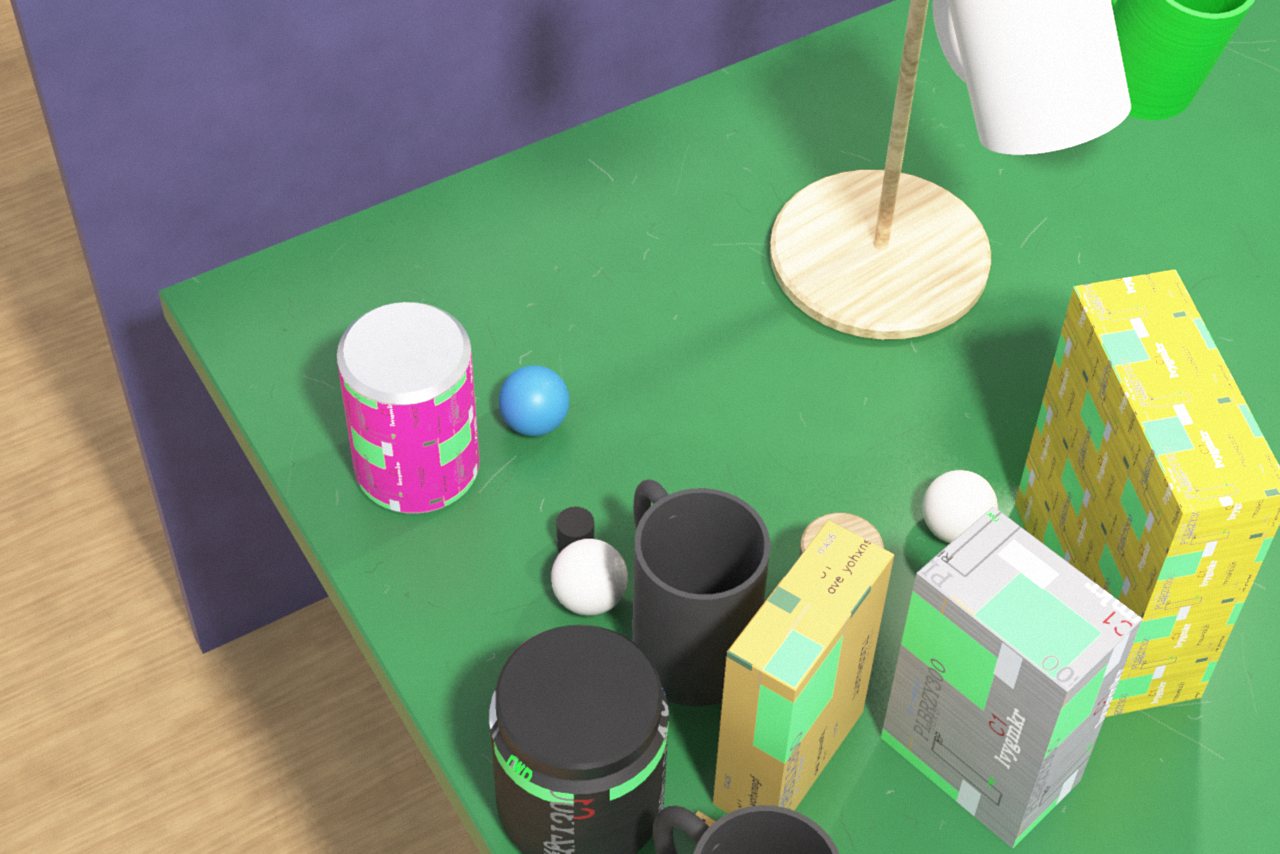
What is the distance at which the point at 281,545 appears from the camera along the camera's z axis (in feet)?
5.98

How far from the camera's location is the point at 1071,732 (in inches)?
39.60

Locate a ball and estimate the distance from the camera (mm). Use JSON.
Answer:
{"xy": [589, 577], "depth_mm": 1126}

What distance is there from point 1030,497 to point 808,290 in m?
0.21

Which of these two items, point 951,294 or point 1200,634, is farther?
point 951,294

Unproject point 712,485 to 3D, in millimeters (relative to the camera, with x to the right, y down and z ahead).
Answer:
(43, 35, 1215)

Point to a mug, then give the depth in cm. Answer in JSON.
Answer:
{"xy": [701, 562], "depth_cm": 113.0}

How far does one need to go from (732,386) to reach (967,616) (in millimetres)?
326

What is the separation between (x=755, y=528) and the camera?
1076 mm

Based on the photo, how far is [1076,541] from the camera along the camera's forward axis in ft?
3.67

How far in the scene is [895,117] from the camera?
4.026 feet

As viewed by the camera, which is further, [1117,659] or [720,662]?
[720,662]

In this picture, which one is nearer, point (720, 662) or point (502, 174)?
point (720, 662)

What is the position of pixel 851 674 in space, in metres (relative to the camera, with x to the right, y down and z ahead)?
(0.108, 0.126, 1.046)

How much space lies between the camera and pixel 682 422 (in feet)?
4.08

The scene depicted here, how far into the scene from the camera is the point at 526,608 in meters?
1.16

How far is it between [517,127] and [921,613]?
2.353ft

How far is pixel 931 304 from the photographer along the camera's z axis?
1.29 metres

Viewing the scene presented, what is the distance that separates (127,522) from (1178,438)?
123.2 cm
